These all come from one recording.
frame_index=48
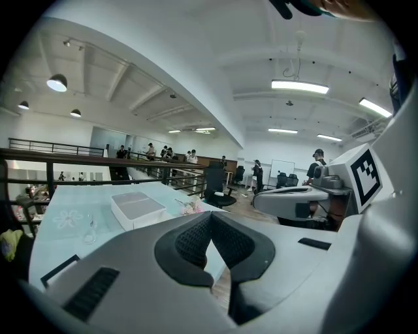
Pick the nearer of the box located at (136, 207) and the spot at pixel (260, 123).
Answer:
the box located at (136, 207)
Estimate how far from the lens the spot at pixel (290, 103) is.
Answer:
2.06m
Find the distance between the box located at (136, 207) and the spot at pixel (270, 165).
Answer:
6.14m
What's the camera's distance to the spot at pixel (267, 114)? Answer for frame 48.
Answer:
3.89m
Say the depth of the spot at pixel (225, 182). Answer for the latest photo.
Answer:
5.94m
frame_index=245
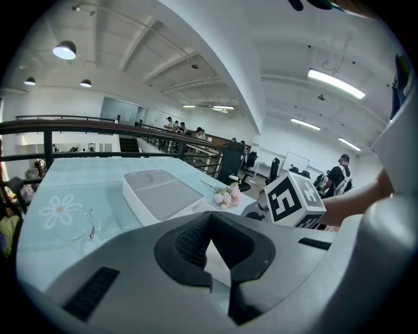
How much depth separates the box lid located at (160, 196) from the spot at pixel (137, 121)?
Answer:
4.75m
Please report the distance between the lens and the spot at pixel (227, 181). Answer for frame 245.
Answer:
1.97m
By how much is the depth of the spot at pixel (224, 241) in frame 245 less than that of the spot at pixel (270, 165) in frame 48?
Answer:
5.08m
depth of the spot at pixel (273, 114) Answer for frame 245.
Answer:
4.67m
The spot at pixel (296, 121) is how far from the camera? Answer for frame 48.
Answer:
3.71m
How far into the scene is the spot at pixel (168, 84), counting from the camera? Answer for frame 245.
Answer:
4.47m
